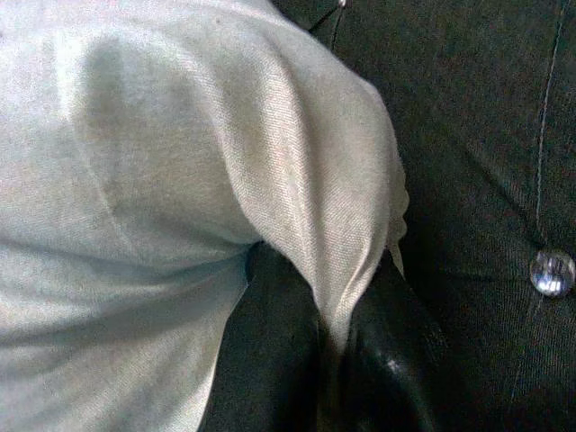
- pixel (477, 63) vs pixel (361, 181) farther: pixel (477, 63)
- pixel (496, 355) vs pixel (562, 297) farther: pixel (496, 355)
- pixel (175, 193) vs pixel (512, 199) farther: pixel (512, 199)
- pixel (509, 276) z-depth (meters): 0.160
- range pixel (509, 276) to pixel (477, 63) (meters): 0.096
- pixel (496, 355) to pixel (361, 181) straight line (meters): 0.148
